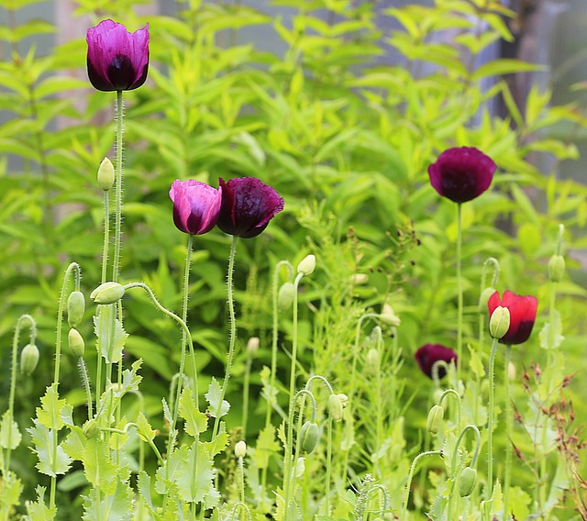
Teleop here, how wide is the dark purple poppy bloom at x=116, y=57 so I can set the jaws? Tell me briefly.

Around 50 millimeters, I'd say.

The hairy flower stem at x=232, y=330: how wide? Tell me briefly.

roughly 5 millimeters

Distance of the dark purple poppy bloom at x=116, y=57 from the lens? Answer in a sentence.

It's roughly 1086 millimeters from the lens.

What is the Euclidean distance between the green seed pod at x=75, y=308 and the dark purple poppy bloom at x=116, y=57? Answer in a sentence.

That's roughly 219 millimeters.

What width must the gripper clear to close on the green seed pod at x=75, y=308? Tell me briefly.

About 15 millimeters, judging by the image.

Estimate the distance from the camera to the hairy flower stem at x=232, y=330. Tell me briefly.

Around 1078 millimeters.

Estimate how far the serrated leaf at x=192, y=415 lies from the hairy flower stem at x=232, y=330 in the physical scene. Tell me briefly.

roughly 78 millimeters

